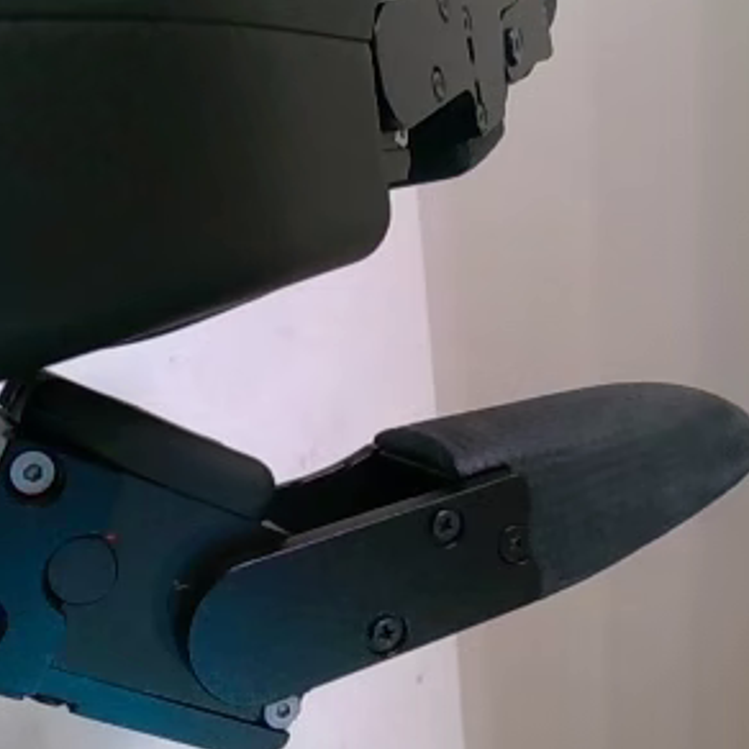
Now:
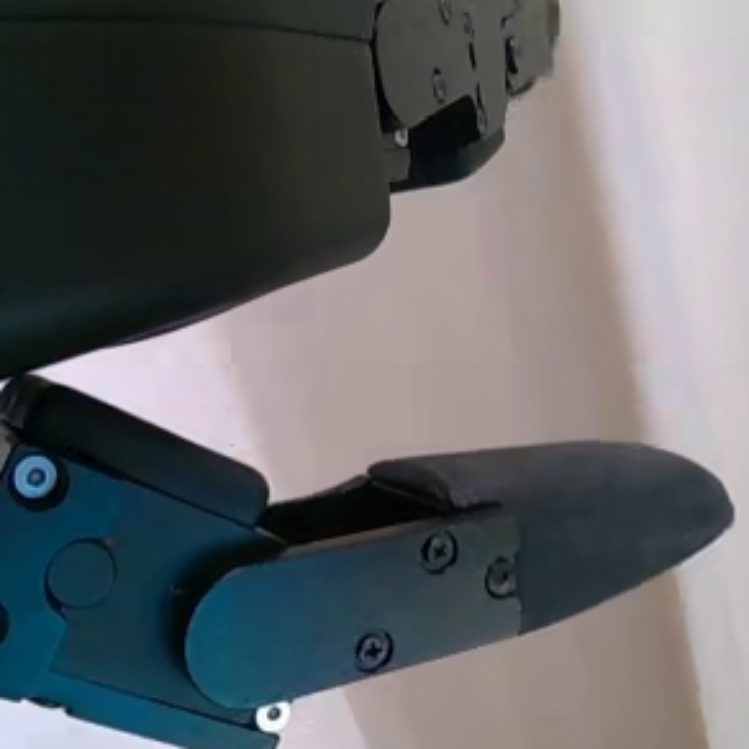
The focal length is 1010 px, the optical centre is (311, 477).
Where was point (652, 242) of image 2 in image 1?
out of view
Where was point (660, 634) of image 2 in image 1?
out of view
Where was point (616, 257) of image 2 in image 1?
out of view
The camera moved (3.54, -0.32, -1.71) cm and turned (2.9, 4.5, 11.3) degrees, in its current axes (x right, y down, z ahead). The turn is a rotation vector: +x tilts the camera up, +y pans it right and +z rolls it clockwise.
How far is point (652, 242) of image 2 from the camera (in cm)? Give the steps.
Match in image 1: out of view, so can't triangulate
Depth by eye ≈ 46.3 cm
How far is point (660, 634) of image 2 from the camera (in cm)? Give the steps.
Match in image 1: out of view, so can't triangulate
Depth by eye ≈ 54.2 cm
